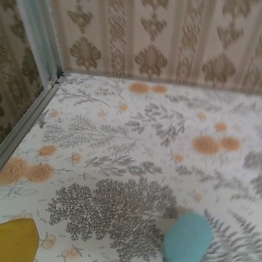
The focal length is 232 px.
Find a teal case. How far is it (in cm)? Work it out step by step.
Location: (188, 240)
Endpoints: (170, 229), (205, 254)
Size in pixels = sqrt((205 - 170)^2 + (254 - 229)^2) = 43 px
Physical size ≈ 4.1 cm
Distance = focal length * physical size / size in pixels = 232 * 4.1 / 43 = 22.1 cm
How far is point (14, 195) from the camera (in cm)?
28.6
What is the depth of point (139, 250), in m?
0.249
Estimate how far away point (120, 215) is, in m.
0.275
